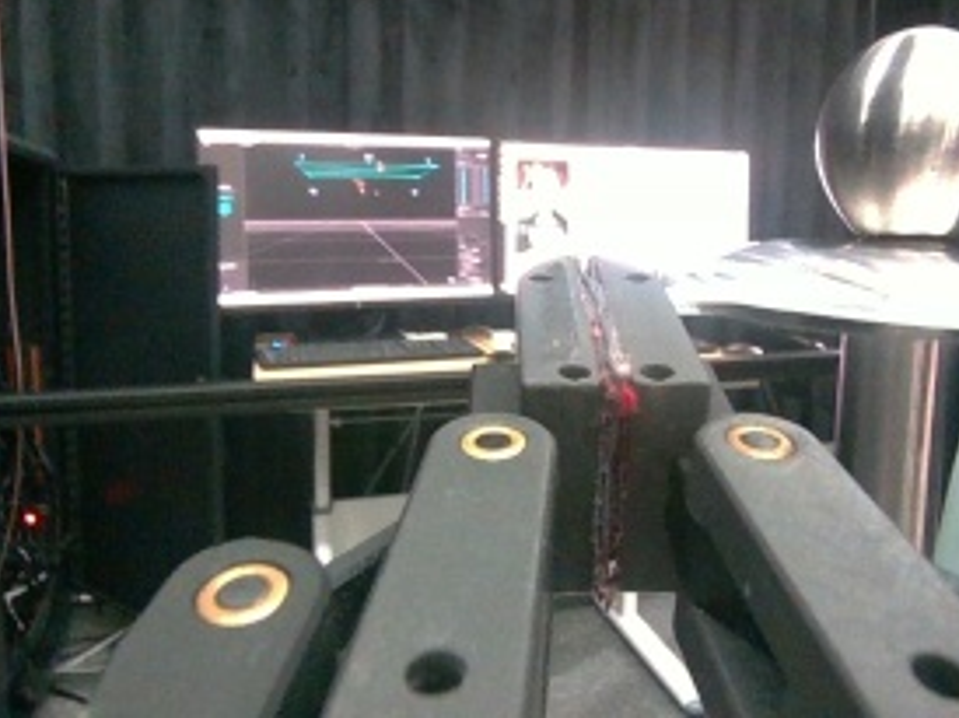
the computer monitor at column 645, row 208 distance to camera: 1725 millimeters
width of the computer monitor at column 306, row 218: 342 millimeters
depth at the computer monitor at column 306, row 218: 1529 millimeters
